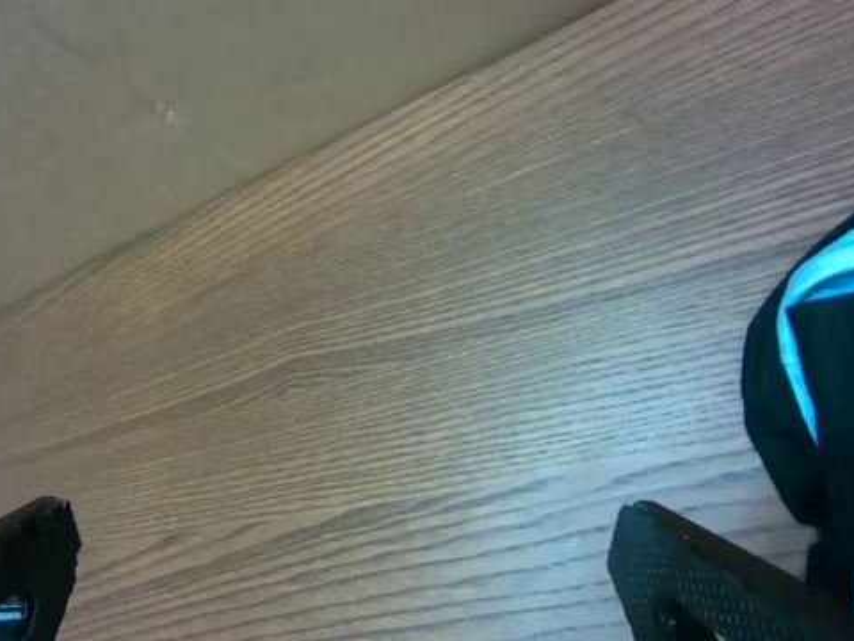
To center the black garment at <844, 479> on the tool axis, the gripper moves 18.9 cm to the right and 7.5 cm down.
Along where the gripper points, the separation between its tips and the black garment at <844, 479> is 10.2 cm.
